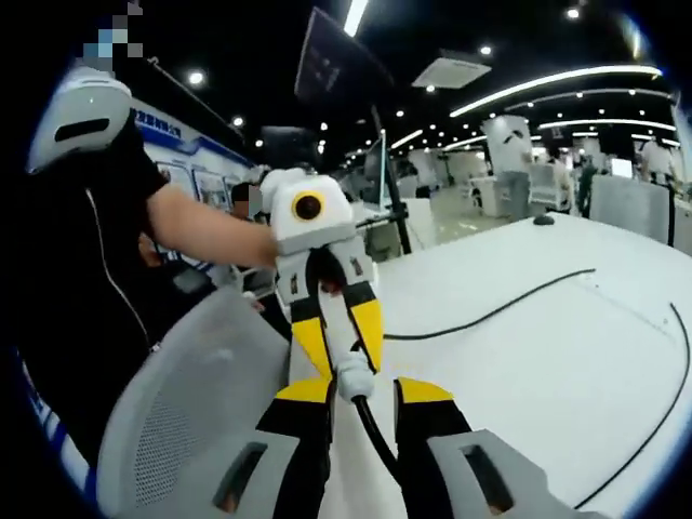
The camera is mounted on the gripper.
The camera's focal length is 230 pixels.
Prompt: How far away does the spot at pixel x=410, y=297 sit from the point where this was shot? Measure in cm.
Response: 46.9 cm

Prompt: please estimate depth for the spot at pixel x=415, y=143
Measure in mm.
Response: 4907 mm

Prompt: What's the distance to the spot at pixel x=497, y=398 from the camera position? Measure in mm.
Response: 191 mm

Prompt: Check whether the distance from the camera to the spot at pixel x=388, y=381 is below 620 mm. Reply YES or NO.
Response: YES

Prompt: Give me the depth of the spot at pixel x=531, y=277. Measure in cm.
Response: 38.6 cm

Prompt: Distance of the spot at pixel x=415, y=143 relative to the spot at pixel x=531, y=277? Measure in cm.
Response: 559.9 cm

